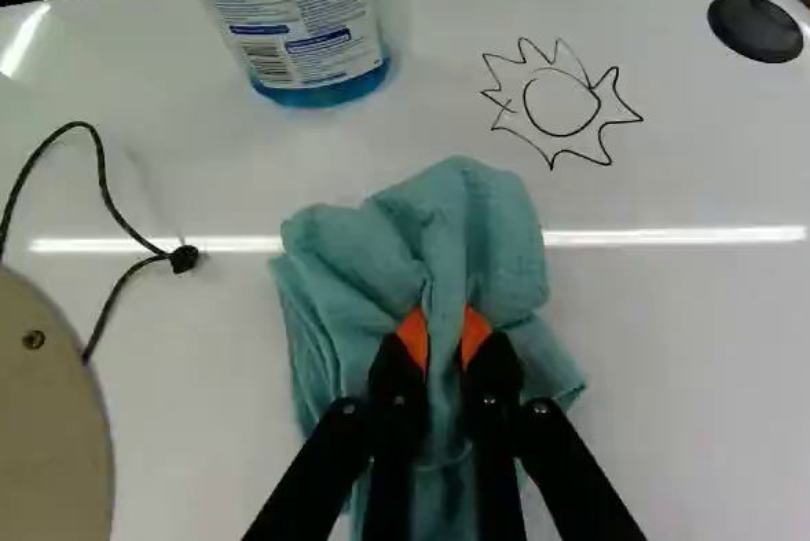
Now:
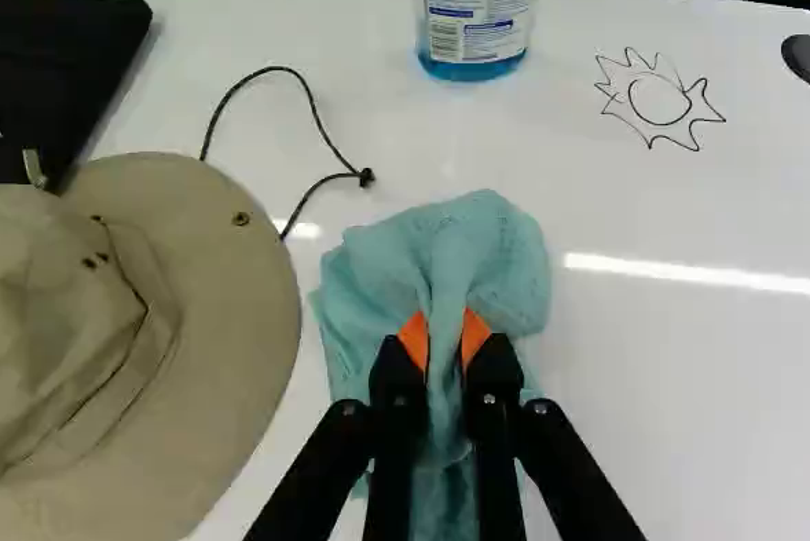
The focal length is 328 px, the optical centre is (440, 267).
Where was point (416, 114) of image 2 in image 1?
[258, 160]
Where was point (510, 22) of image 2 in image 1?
[346, 31]
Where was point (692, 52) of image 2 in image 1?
[599, 35]
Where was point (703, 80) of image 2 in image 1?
[614, 69]
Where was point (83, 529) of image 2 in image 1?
out of view
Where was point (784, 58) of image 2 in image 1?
[712, 27]
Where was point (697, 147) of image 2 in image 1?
[609, 161]
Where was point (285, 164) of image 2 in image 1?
[92, 251]
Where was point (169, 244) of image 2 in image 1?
out of view
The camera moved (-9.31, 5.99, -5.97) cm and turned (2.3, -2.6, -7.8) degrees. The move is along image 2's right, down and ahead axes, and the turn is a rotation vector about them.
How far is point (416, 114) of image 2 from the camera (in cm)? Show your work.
Same point in image 1: (258, 160)
Lens distortion: small
Corrected for the turn = (258, 160) rotated by (-2.3, 2.6, 7.8) degrees = (294, 155)
Parallax in x = 294 - 416 = -122 px
Pixels from centre = 294 - 440 = -146 px
Depth = (focal length · move right - pixels from centre · move ahead) / parallax = (328 · (-9.31) - (-146) · (-5.97)) / (-122) = (-3053.68 - 871.62) / (-122) = -3925.3 / (-122) = 32.2 cm
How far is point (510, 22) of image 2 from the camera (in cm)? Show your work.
Same point in image 1: (346, 31)
Lens distortion: small
Corrected for the turn = (346, 31) rotated by (-2.3, 2.6, 7.8) degrees = (395, 43)
Parallax in x = 395 - 510 = -115 px
Pixels from centre = 395 - 440 = -45 px
Depth = (focal length · move right - pixels from centre · move ahead) / parallax = (328 · (-9.31) - (-45) · (-5.97)) / (-115) = (-3053.68 - 268.65) / (-115) = -3322.33 / (-115) = 28.9 cm
